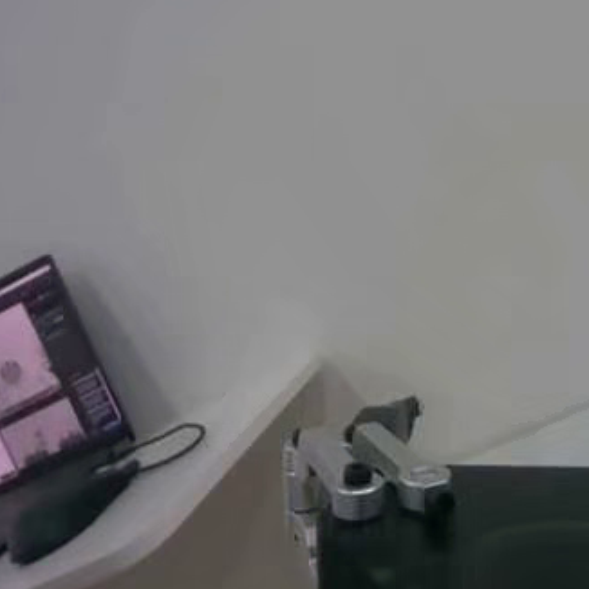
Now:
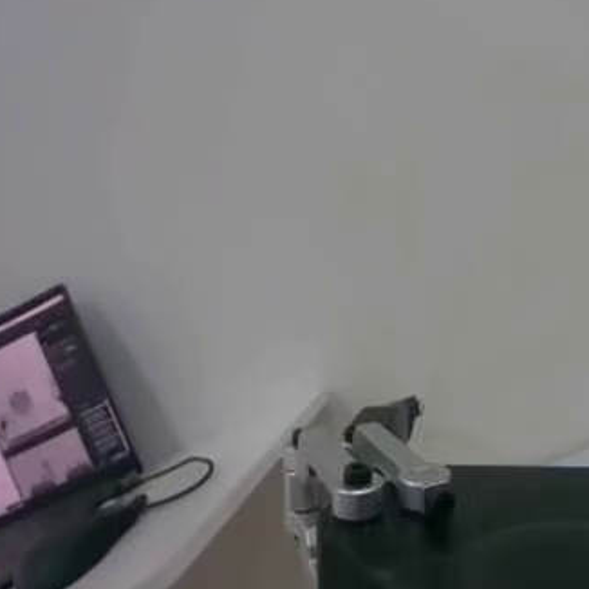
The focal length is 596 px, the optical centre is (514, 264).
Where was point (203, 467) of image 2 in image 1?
[194, 432]
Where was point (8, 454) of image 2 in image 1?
[0, 424]
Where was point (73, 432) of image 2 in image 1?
[64, 402]
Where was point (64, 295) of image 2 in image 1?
[50, 265]
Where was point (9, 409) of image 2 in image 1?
[0, 379]
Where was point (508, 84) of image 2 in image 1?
[495, 45]
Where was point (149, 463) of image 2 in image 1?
[141, 431]
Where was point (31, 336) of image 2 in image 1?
[19, 307]
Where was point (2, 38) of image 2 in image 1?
out of view
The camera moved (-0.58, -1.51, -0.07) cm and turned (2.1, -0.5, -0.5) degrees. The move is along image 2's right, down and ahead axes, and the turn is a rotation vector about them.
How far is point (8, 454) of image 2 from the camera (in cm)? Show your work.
In image 1: (0, 424)
Lens distortion: too large to triangulate
Estimated depth ≈ 72.8 cm
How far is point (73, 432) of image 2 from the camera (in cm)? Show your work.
In image 1: (64, 402)
Lens distortion: too large to triangulate
Estimated depth ≈ 71.9 cm
